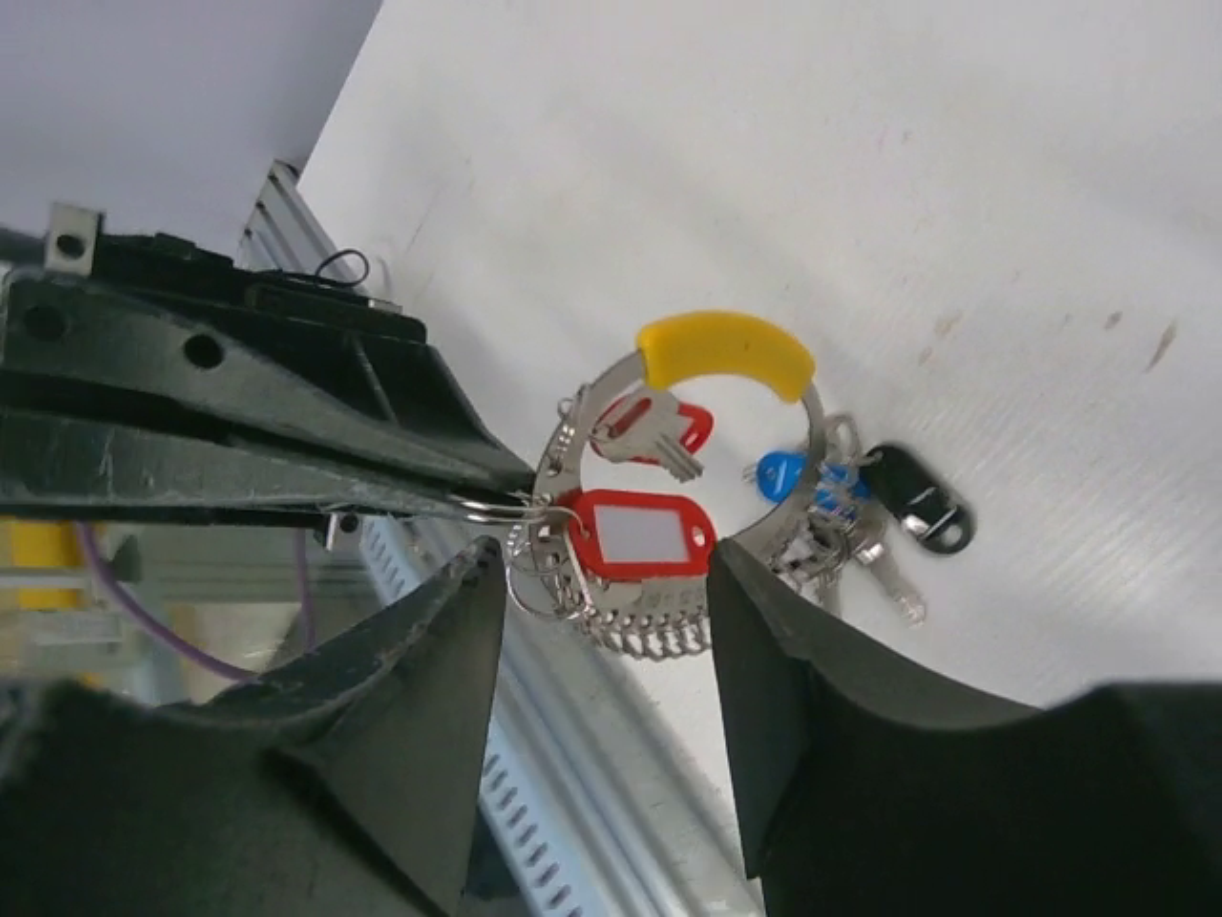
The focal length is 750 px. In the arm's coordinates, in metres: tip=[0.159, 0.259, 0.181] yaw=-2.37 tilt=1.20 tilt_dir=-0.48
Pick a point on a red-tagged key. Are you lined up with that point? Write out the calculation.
Red-tagged key: pixel (631, 535)
Spot straight below the gripper: (892, 583)
Gap right in the image ≈ -0.014 m
Gap up in the image ≈ 0.006 m
Image right, in the arm's axes = (cos(yaw), sin(yaw)) = (cos(-2.37), sin(-2.37)) = (-0.717, -0.697)
Image up, in the arm's axes = (-sin(yaw), cos(yaw)) = (0.697, -0.717)
Move = gap right × image right + gap up × image up = -0.014 × (-0.717, -0.697) + 0.006 × (0.697, -0.717) = (0.014, 0.005) m
Goal = tip + move = (0.159, 0.259) + (0.014, 0.005) = (0.173, 0.264) m
Length of the move = √(0.014² + 0.005²) = 0.015 m
Lined up (within 0.02 m)? 0.015 < 0.02, so yes
